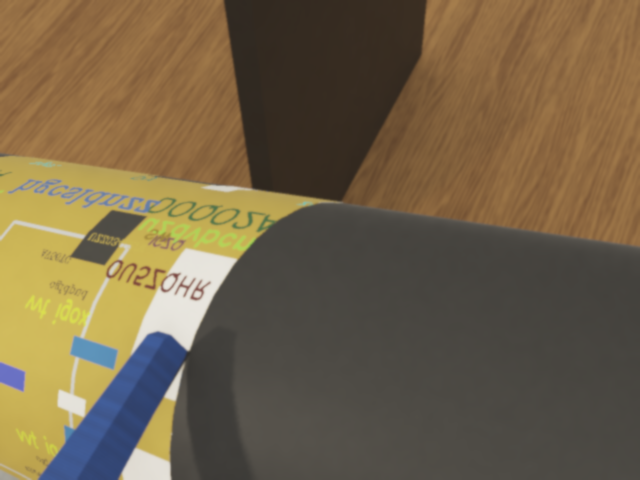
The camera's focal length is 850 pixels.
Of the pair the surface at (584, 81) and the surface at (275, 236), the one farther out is the surface at (584, 81).
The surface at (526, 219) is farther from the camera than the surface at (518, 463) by 1570 mm.
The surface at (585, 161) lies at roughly 1770 mm from the camera.
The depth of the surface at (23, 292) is 189 mm.
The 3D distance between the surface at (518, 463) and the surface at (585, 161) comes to 1742 mm.
